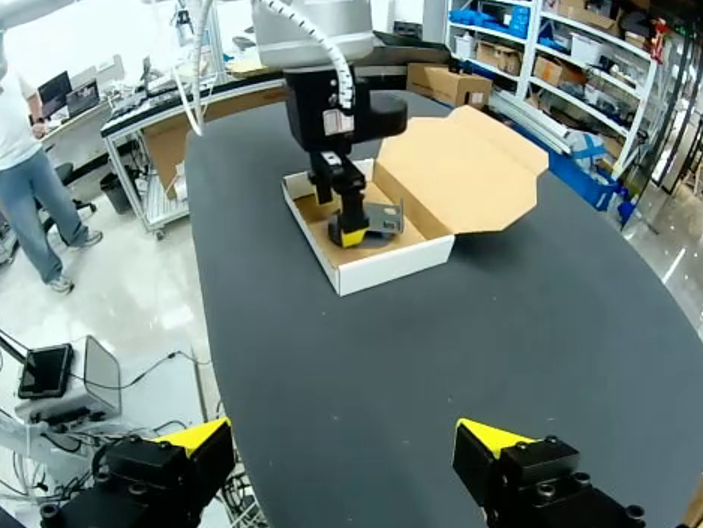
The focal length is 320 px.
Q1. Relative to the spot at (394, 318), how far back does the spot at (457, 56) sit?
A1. 2.42 m

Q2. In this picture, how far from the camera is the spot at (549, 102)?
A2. 2.34 m

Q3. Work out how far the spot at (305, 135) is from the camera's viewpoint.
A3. 0.26 m

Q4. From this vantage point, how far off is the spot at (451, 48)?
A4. 2.79 m

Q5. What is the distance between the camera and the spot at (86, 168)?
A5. 2.39 m

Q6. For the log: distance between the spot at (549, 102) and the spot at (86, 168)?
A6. 4.73 m

